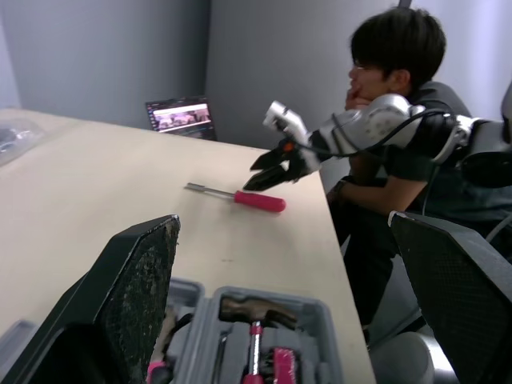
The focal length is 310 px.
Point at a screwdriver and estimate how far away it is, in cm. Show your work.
Location: (267, 203)
Edge pixels: (185, 186), (285, 207)
Size in pixels = sqrt((285 - 185)**2 + (207 - 186)**2) = 102 px
Actual size ~ 17.3 cm
Distance from the camera = focal length * actual size / size in pixels = 310 * 17.3 / 102 = 52.6 cm
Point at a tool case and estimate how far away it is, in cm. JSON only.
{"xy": [194, 354], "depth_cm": 24.8}
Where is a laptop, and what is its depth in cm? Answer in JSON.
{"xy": [186, 116], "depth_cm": 107.6}
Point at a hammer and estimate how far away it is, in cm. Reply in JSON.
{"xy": [254, 311], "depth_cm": 29.3}
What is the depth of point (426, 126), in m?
0.39
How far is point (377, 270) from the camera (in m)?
0.93
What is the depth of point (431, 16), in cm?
77.4
